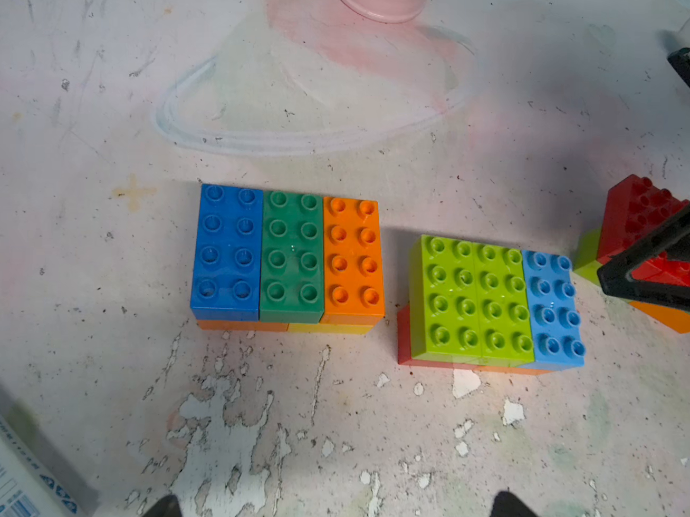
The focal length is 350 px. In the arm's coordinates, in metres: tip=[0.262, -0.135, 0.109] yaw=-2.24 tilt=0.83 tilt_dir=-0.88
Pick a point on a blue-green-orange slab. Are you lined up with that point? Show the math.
Blue-green-orange slab: pixel (288, 253)
Spot straight below the gripper: (293, 463)
Offset right in the picture ≈ -0.011 m
Offset up in the picture ≈ 0.096 m
Picture right, in the arm's axes = (cos(yaw), sin(yaw)) = (cos(-2.24), sin(-2.24)) = (-0.620, -0.784)
Picture up, in the arm's axes = (-sin(yaw), cos(yaw)) = (0.784, -0.620)
Move = offset right × picture right + offset up × picture up = -0.011 × (-0.620, -0.784) + 0.096 × (0.784, -0.620) = (0.082, -0.051) m
Goal = tip + move = (0.262, -0.135) + (0.082, -0.051) = (0.344, -0.186) m
Distance to move = √(0.082² + (-0.051)²) = 0.097 m
Lined up (within 0.02 m)? 0.097 ≥ 0.02, so no
